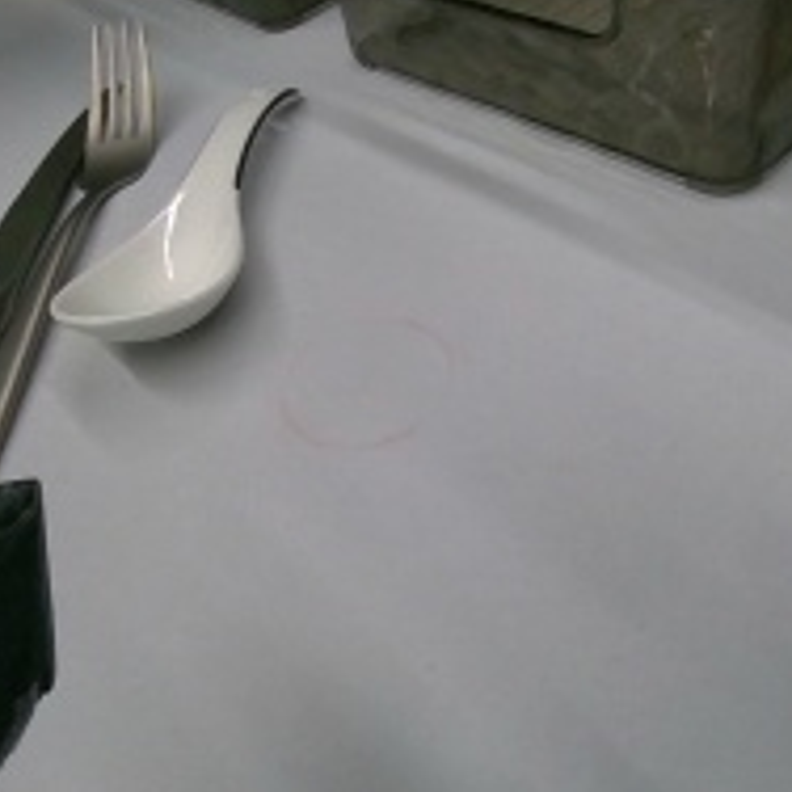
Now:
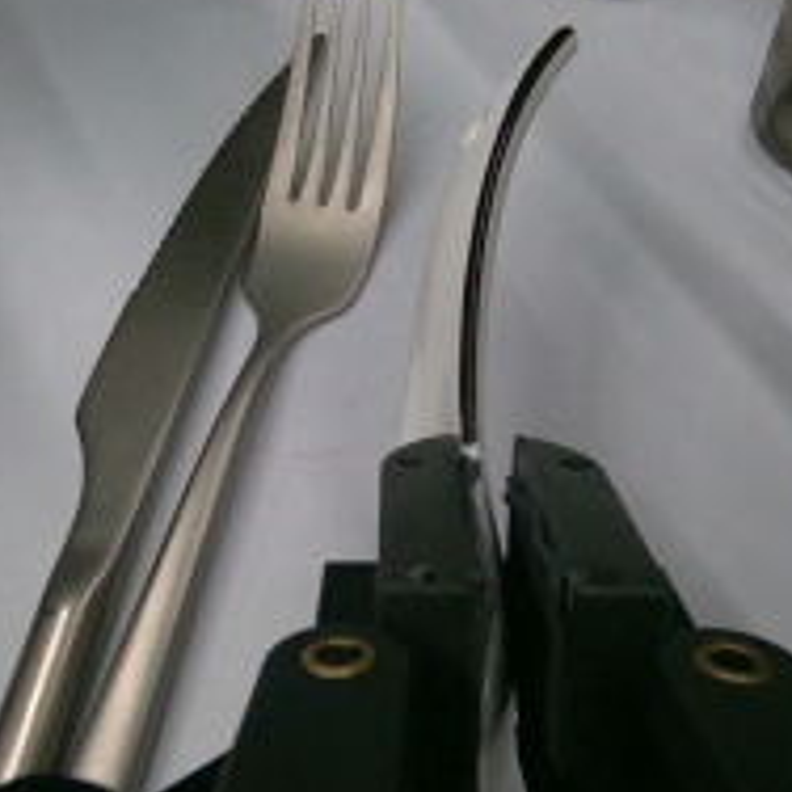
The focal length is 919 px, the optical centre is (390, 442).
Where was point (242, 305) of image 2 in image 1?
[77, 190]
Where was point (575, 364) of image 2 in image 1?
[263, 164]
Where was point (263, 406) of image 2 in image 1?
[91, 223]
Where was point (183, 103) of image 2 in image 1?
[38, 127]
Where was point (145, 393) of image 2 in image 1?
[22, 234]
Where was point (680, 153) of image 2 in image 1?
[317, 77]
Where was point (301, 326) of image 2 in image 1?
[110, 187]
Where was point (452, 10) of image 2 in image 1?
[191, 57]
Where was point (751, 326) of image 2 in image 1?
[356, 127]
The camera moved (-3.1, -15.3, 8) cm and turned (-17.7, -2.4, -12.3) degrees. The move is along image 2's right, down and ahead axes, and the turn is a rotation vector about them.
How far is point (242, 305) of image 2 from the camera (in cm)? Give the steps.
In image 1: (77, 190)
Lens distortion: small
With the camera's turn undone = (77, 190) rotated by (17.7, 2.4, 12.3) degrees = (176, -218)
Parallax in y = -218 − 305 = -523 px
Pixels from centre = -218 − 442 = -660 px
Depth = (focal length × move down − pixels from centre × move ahead) ÷ parallax = (919 × (-15.3) − (-660) × 8) ÷ (-523) = (-14060.7 − (-5280)) ÷ (-523) = -8780.7 ÷ (-523) = 16.8 cm
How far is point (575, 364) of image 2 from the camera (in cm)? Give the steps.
In image 1: (263, 164)
Lens distortion: small
With the camera's turn undone = (263, 164) rotated by (17.7, 2.4, 12.3) degrees = (390, -208)
Parallax in y = -208 − 364 = -572 px
Pixels from centre = -208 − 442 = -650 px
Depth = (focal length × move down − pixels from centre × move ahead) ÷ parallax = (919 × (-15.3) − (-650) × 8) ÷ (-572) = (-14060.7 − (-5200)) ÷ (-572) = -8860.7 ÷ (-572) = 15.5 cm
